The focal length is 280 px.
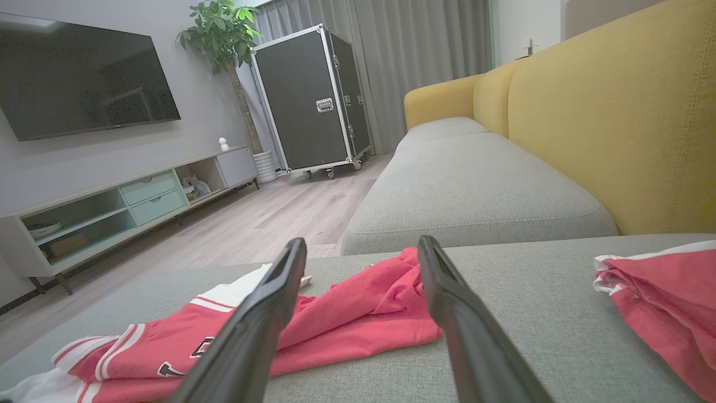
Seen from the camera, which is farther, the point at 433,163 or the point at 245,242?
the point at 245,242

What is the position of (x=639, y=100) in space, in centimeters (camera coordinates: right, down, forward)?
(48.0, -21.1, 44.6)

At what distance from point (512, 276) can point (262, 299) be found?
307mm

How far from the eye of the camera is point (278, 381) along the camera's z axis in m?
0.24

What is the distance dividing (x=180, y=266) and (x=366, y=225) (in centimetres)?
135.8

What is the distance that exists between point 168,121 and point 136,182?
80.2 cm

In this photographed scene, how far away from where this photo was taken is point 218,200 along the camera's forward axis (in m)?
2.97

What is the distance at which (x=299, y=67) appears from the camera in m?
2.39

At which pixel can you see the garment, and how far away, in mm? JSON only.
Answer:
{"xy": [335, 324], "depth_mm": 267}

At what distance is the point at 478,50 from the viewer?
2.93 meters

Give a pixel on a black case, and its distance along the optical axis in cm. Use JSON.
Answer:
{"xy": [310, 100], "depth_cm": 248.2}

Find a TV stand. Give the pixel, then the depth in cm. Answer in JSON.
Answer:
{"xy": [123, 207], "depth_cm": 180.6}

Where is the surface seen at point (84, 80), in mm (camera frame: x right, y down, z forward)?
(-1854, -973, 1773)

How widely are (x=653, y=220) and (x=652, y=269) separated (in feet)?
1.15

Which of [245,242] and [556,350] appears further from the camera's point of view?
[245,242]

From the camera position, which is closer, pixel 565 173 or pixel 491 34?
pixel 565 173

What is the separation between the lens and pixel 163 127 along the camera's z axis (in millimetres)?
2388

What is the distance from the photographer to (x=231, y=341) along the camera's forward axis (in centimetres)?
6.5

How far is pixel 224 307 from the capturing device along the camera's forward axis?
1.158 feet

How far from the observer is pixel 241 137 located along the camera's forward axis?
10.851ft
